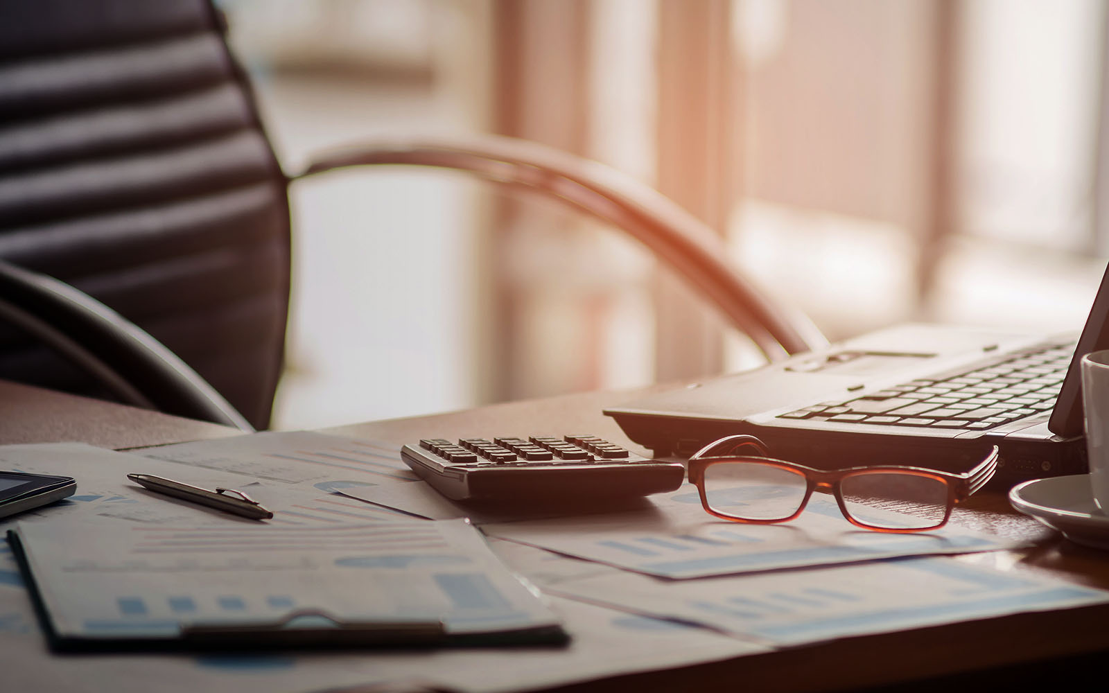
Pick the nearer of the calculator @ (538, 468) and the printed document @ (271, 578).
printed document
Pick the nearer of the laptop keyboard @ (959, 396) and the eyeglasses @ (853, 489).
eyeglasses
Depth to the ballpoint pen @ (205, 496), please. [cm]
82.1
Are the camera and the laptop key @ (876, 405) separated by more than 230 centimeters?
No.
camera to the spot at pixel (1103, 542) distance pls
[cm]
74.0
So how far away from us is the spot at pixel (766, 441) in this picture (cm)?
90.3
